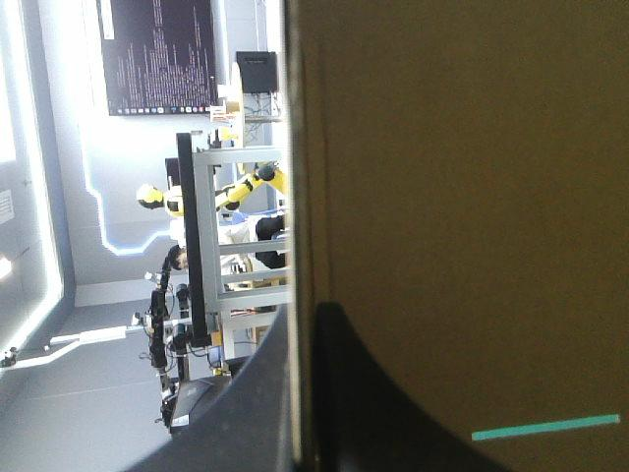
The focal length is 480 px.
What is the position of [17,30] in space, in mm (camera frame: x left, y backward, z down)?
(2435, -4076, -1505)

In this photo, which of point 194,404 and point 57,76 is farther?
point 57,76

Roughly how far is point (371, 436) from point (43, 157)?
491.9 centimetres

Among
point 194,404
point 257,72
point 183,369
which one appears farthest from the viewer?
point 257,72

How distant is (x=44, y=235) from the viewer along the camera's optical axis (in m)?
4.360

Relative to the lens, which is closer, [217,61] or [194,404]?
[194,404]

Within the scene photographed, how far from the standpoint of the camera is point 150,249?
4792mm

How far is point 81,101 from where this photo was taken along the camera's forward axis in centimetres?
450.4

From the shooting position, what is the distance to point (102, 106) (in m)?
4.543

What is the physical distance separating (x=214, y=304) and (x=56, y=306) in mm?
3356

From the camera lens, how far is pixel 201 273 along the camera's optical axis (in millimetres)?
1612

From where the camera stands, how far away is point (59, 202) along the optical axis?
4532 mm

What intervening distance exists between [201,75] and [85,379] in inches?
110.78

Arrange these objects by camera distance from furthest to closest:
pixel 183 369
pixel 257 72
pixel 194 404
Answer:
pixel 257 72
pixel 183 369
pixel 194 404

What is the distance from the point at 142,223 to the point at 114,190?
409 mm

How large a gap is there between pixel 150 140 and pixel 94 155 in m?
0.527

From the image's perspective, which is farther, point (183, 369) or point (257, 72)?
point (257, 72)

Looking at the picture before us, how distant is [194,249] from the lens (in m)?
1.590

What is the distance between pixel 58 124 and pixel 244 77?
1980 mm

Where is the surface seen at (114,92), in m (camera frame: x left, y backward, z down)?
(1.823, -4.554, -1.108)

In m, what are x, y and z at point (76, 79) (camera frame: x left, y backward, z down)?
(2.136, -4.473, -1.212)

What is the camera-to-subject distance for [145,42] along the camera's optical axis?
453.3 cm

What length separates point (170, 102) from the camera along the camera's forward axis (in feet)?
15.259
